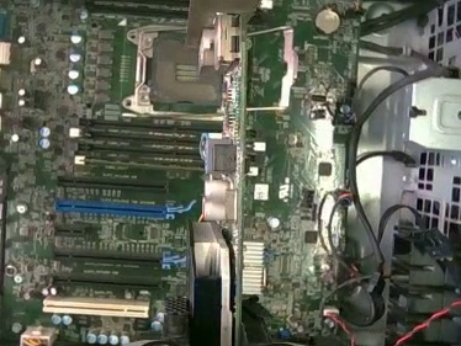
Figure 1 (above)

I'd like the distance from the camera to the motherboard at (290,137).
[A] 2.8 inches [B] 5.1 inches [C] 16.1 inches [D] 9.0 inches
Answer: [C] 16.1 inches
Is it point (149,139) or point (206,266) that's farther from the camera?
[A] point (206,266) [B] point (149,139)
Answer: [B] point (149,139)
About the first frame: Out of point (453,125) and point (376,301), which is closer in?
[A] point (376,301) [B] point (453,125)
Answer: [B] point (453,125)
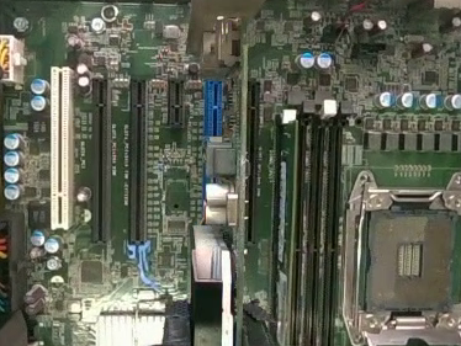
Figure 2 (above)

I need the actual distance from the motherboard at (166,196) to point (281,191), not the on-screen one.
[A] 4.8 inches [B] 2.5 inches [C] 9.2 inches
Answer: [B] 2.5 inches
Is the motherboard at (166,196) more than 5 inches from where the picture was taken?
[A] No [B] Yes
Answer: [B] Yes
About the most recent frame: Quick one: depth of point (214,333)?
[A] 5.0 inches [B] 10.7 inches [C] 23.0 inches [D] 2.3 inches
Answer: [A] 5.0 inches
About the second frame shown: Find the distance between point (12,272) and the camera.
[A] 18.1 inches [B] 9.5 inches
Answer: [B] 9.5 inches
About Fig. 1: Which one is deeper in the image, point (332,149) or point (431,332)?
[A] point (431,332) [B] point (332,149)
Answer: [B] point (332,149)
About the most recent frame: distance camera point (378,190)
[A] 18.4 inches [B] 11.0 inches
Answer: [B] 11.0 inches
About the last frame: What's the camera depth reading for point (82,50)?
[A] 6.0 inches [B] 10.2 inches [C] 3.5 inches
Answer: [B] 10.2 inches
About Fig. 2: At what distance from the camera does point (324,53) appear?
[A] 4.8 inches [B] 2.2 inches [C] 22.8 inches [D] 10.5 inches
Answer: [D] 10.5 inches
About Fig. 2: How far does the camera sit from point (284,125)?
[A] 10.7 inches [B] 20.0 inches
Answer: [A] 10.7 inches
